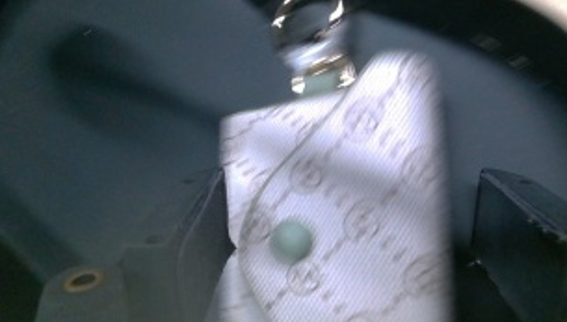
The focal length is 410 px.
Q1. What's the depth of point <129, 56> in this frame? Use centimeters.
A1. 17.5cm.

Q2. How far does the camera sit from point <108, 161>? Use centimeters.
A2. 16.9cm.

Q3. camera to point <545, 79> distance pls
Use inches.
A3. 4.1in.

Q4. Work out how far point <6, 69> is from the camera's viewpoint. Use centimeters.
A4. 20.9cm.

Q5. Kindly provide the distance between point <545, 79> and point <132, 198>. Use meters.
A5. 0.145m.

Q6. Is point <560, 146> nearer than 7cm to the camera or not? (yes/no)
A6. No.

